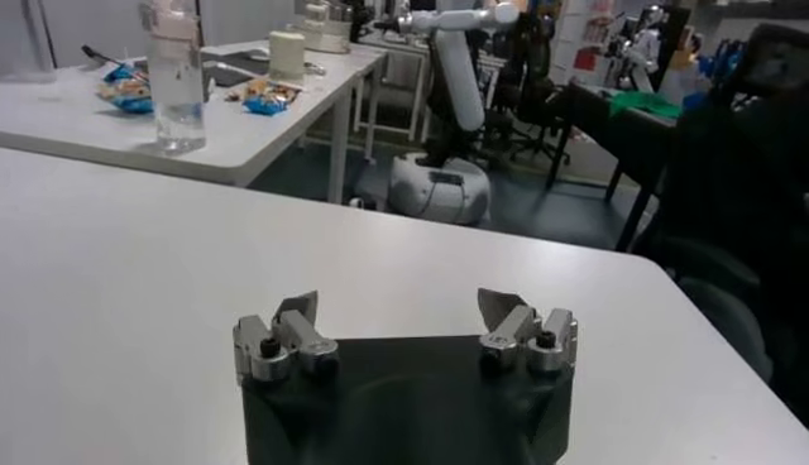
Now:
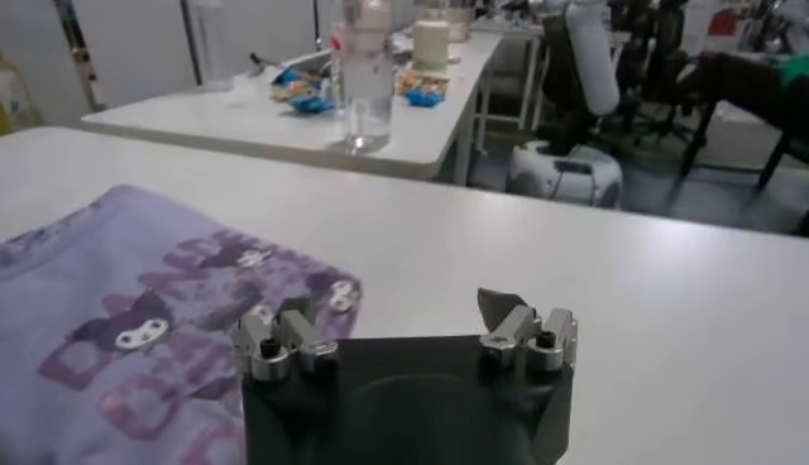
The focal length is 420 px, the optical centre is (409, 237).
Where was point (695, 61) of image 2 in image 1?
[559, 89]
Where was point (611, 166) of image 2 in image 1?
[480, 178]
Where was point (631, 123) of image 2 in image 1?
[508, 140]
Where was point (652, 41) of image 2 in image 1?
[525, 68]
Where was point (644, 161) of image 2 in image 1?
[518, 174]
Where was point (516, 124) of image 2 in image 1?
[406, 135]
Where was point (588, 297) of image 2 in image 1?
[310, 282]
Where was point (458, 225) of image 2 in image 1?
[226, 223]
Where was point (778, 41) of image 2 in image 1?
[627, 78]
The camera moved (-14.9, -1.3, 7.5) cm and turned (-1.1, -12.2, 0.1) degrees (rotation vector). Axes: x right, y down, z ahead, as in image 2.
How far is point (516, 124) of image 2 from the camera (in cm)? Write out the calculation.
Match in image 1: (406, 135)
Lens distortion: small
With the camera's turn undone = (406, 135) rotated by (1.1, 12.2, -0.1) degrees = (497, 124)
Parallax in x = 497 − 516 = -19 px
Pixels from centre = 497 − 409 = 88 px
Depth = (focal length × move right − pixels from centre × move ahead) / parallax = (420 × (-14.9) − 88 × 7.5) / (-19) = (-6258 − 660) / (-19) = -6918 / (-19) = 364.1 cm
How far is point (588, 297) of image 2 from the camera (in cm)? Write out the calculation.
Match in image 1: (310, 282)
Lens distortion: small
With the camera's turn undone = (310, 282) rotated by (1.1, 12.2, -0.1) degrees = (401, 273)
Parallax in x = 401 − 588 = -187 px
Pixels from centre = 401 − 409 = -8 px
Depth = (focal length × move right − pixels from centre × move ahead) / parallax = (420 × (-14.9) − (-8) × 7.5) / (-187) = (-6258 − (-60)) / (-187) = -6198 / (-187) = 33.1 cm
